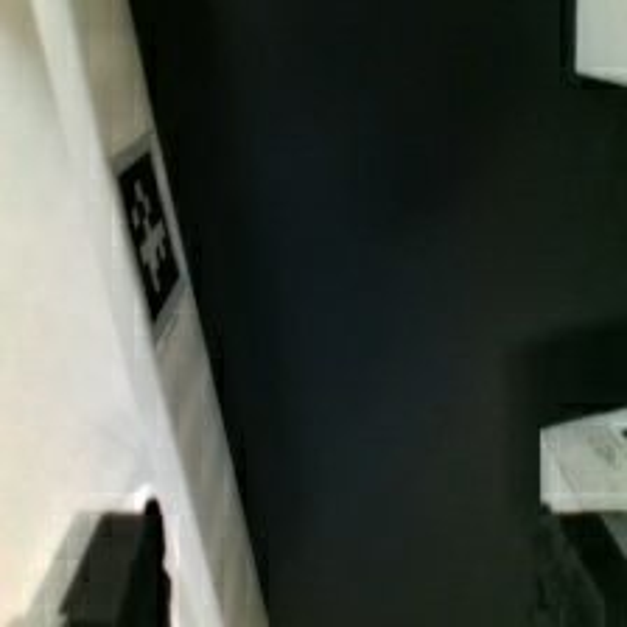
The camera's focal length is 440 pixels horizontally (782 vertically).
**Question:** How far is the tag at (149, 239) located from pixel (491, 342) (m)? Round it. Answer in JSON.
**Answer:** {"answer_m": 0.10}

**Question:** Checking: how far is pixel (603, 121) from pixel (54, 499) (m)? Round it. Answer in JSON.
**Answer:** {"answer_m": 0.17}

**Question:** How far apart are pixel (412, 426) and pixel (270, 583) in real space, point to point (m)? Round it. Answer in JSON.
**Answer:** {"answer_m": 0.05}

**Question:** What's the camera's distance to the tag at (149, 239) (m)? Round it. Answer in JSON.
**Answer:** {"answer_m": 0.09}

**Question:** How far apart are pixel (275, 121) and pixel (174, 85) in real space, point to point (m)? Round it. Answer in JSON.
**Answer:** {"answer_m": 0.03}

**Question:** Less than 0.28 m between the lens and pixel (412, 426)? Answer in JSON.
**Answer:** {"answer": true}

